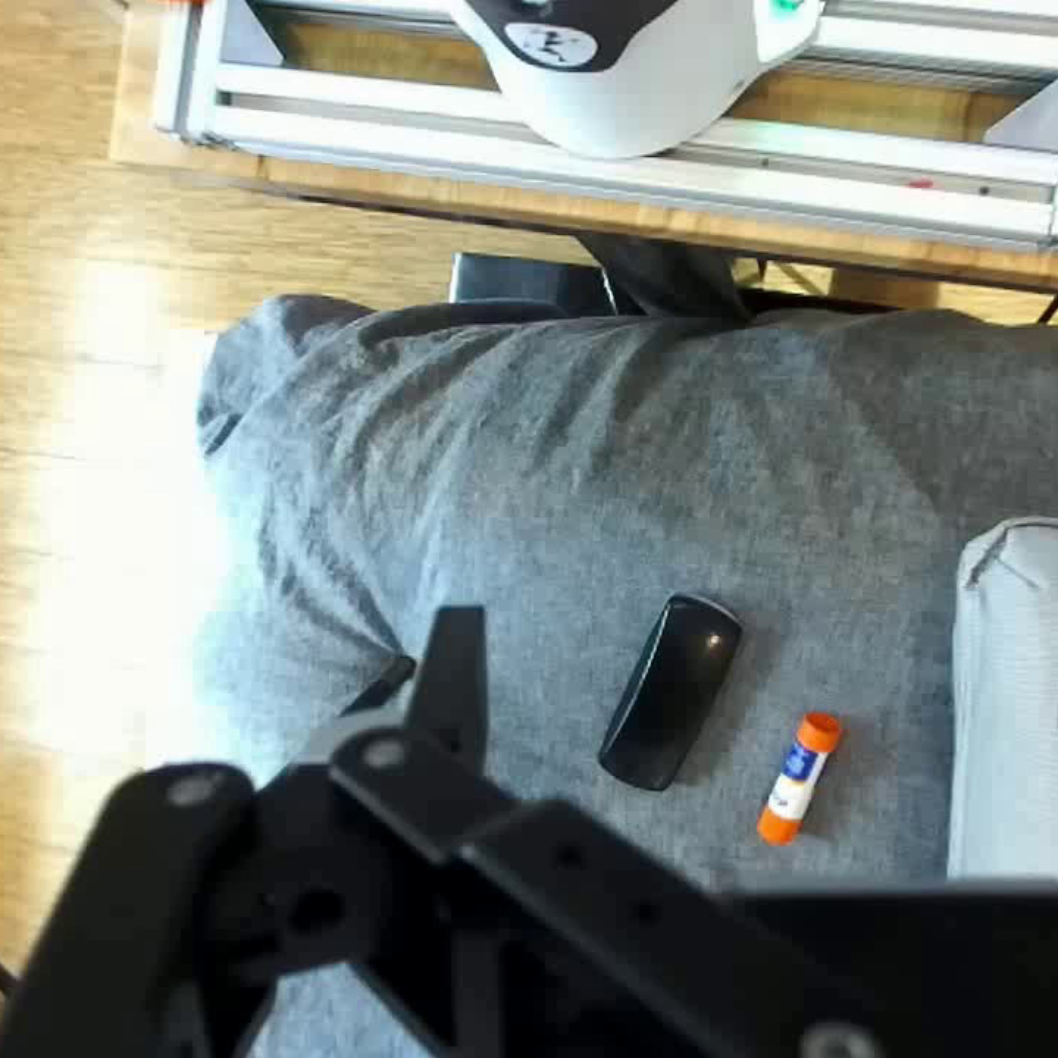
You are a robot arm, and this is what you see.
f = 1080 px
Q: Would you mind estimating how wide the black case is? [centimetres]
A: 6.5cm
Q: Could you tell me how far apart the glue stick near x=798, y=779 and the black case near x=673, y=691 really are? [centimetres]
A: 10.9cm
